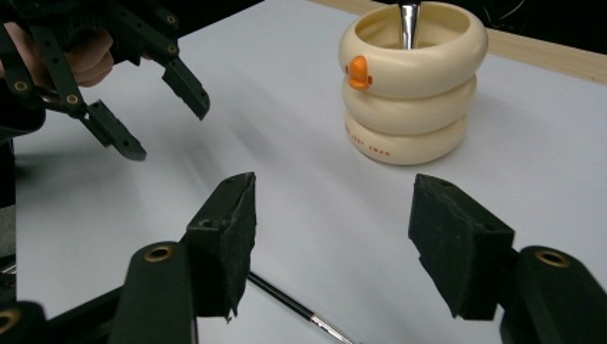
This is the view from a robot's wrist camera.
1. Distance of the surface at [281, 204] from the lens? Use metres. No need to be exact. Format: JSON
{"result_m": 0.26}
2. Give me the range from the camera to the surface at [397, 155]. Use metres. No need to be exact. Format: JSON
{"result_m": 0.25}
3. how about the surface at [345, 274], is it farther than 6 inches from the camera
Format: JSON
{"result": true}
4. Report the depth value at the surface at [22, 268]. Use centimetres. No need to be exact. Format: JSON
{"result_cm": 26}
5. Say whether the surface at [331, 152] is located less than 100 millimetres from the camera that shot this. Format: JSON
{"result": false}
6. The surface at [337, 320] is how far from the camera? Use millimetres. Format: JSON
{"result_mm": 188}
